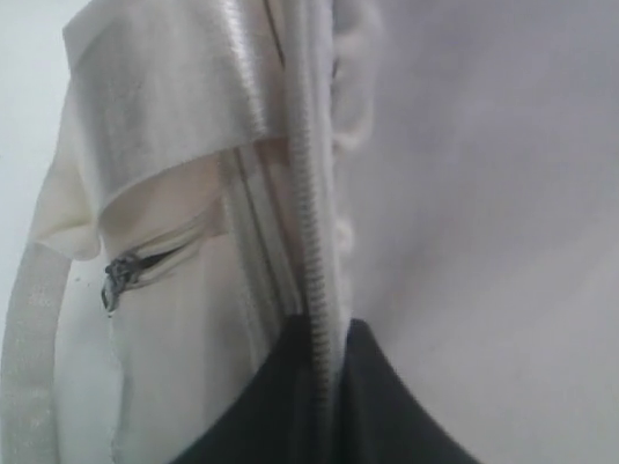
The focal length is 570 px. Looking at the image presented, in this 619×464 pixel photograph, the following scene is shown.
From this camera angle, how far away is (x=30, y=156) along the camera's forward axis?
25.1 cm

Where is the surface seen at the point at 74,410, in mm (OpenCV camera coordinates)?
(-90, 68, 227)

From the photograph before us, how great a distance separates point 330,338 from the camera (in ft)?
0.332

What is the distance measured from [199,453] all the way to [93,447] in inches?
7.29

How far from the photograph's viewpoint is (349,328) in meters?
0.111

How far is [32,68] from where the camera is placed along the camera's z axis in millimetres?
260

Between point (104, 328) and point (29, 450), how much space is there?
0.049 metres

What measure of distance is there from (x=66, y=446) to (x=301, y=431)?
0.585ft

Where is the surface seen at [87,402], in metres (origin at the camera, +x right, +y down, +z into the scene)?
(-0.088, 0.067, 0.234)

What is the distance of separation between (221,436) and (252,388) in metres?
0.014

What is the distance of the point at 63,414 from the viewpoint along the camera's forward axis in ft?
0.736

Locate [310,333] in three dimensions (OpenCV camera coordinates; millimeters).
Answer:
(0, 19, 106)

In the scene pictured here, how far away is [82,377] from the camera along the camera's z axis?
232mm

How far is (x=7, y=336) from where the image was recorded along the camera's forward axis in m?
0.228

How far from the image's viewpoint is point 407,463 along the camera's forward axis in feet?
0.230

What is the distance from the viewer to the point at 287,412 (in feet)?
0.267
